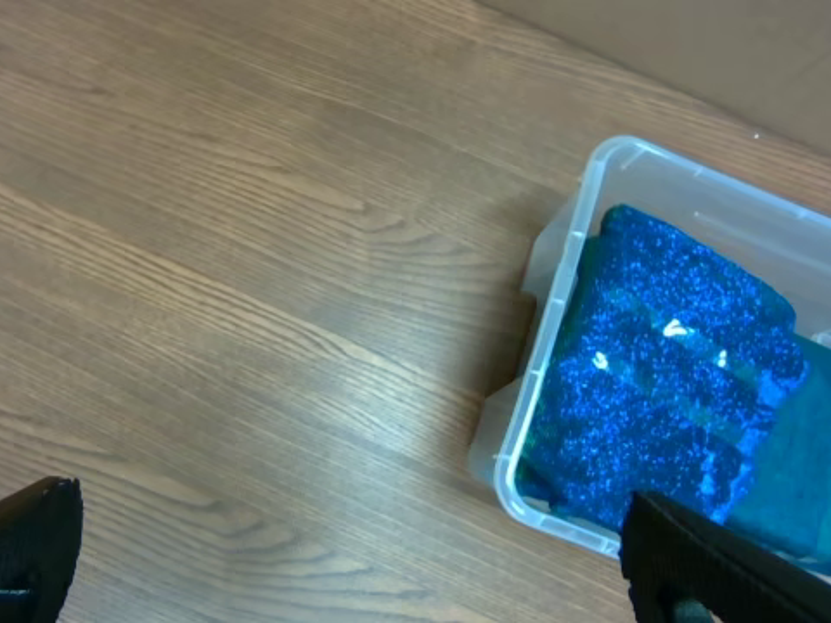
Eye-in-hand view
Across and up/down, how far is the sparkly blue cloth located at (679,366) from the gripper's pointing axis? 0.219 m right, 0.122 m down.
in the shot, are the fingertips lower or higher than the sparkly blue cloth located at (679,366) Lower.
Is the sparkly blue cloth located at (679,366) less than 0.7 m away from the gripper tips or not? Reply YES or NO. YES.
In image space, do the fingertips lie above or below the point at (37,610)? Above.
